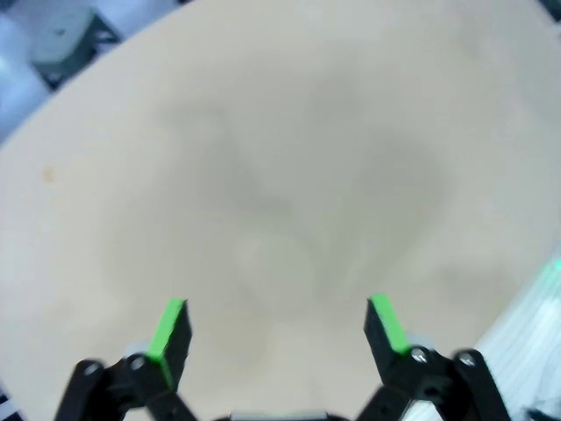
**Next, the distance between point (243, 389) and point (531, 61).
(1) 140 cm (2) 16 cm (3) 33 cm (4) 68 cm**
(4)

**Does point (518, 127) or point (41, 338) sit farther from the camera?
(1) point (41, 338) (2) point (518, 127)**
(2)

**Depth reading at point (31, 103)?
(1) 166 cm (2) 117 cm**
(2)

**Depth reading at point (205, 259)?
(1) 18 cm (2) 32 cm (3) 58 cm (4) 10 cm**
(2)

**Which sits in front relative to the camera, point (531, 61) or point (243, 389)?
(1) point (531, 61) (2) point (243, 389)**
(2)

